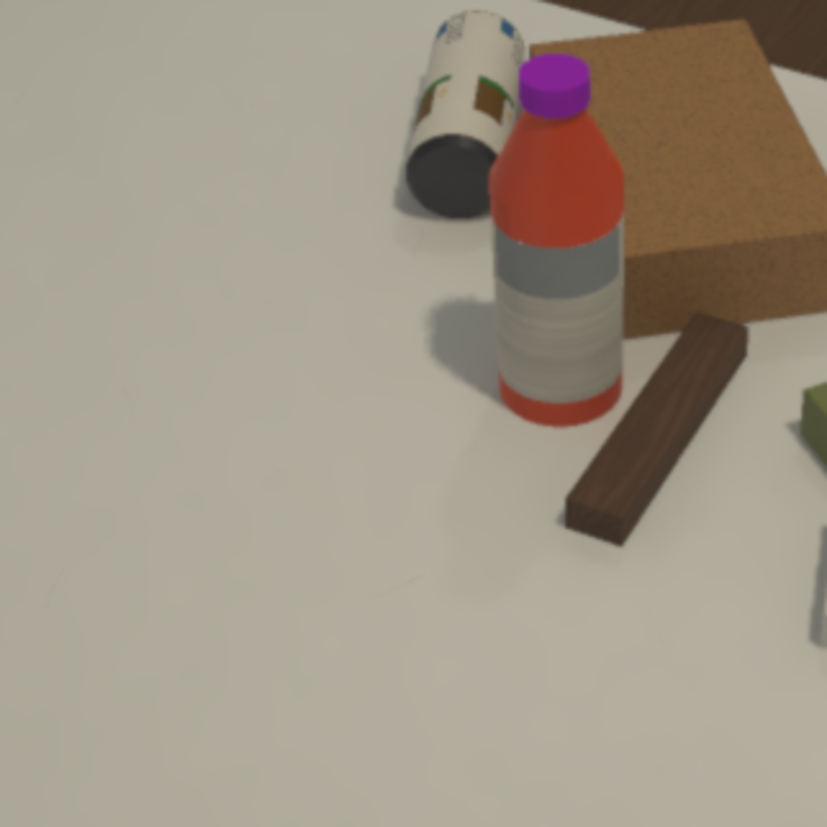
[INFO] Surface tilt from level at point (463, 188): 90 degrees
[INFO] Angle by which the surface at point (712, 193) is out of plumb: 90 degrees
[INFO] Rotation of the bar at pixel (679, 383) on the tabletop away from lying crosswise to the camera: 60 degrees
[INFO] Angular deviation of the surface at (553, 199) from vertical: 25 degrees
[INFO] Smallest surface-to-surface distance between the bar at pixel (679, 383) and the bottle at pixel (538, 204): 1.5 cm
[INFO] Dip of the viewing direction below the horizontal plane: 41 degrees
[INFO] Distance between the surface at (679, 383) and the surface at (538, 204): 12.3 cm
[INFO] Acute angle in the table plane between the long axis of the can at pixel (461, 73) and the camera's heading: 10 degrees
